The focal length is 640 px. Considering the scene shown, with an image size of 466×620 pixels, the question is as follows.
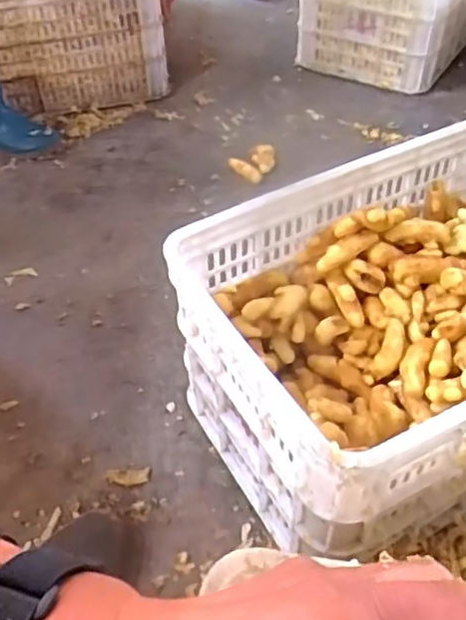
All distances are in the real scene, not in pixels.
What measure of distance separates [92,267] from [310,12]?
2.782 ft

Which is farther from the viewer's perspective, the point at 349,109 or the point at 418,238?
the point at 349,109

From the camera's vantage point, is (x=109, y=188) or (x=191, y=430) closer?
(x=191, y=430)

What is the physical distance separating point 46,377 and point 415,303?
0.548 metres

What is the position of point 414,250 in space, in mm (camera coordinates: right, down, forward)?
(238, -78, 850)

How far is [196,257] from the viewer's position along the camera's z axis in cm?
75.1

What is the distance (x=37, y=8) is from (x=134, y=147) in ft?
1.100

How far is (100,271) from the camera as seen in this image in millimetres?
1108

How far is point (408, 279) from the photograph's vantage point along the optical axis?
2.698 ft

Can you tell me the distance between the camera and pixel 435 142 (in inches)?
33.26

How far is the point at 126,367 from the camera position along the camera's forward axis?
0.970 m

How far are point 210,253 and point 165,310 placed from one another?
0.931 feet

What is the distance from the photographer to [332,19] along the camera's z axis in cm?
146.3

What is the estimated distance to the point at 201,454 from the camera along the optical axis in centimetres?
86.4

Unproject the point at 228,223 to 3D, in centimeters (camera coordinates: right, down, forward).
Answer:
(-0.6, -10.2, 75.7)

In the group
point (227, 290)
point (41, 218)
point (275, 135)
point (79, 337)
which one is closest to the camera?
point (227, 290)

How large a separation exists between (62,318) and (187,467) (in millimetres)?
353

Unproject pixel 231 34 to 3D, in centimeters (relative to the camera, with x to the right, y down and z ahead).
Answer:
(-0.6, -76.1, 175.2)

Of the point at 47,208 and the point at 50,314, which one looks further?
the point at 47,208

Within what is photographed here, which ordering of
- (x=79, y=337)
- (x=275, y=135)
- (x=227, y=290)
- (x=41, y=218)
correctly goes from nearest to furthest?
1. (x=227, y=290)
2. (x=79, y=337)
3. (x=41, y=218)
4. (x=275, y=135)

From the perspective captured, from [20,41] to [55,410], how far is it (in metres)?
0.849

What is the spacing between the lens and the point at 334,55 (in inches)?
59.93

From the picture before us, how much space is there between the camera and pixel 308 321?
0.844 m
